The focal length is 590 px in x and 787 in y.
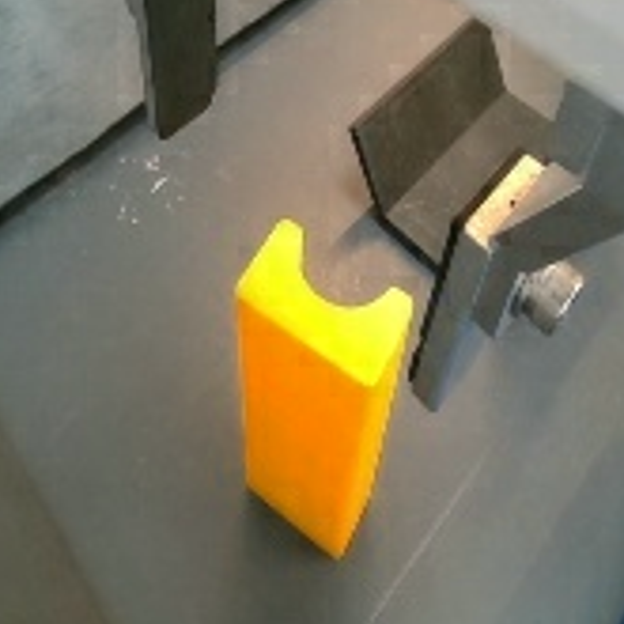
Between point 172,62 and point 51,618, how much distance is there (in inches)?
6.11

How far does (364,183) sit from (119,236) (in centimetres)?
14.2

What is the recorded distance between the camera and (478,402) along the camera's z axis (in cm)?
28.6

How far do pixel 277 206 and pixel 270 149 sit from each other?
37 millimetres

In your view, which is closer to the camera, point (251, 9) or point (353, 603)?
point (353, 603)

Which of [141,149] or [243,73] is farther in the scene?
[243,73]

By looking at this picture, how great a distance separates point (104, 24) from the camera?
1.137ft

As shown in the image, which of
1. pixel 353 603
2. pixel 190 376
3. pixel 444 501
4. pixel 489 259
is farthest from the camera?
pixel 190 376

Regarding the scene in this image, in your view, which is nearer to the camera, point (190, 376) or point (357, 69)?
point (190, 376)

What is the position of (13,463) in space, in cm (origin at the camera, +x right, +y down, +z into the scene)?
(-13.0, 4.9, 24.5)

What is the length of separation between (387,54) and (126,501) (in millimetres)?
282

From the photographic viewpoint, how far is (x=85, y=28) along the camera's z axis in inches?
13.40

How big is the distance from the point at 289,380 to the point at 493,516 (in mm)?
121

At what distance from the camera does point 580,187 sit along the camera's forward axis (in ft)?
0.315

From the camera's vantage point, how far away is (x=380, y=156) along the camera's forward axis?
32.6 cm

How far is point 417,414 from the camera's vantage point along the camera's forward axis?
0.281m

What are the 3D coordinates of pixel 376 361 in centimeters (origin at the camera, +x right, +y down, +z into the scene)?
(1.8, 1.1, 17.1)

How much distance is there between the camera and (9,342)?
285 millimetres

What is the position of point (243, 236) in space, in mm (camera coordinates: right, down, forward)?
(-38, -31, 326)

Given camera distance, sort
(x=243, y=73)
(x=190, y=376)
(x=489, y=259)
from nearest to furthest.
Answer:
(x=489, y=259) → (x=190, y=376) → (x=243, y=73)

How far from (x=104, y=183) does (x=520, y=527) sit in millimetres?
258

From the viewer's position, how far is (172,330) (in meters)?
0.294

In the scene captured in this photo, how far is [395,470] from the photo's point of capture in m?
0.267
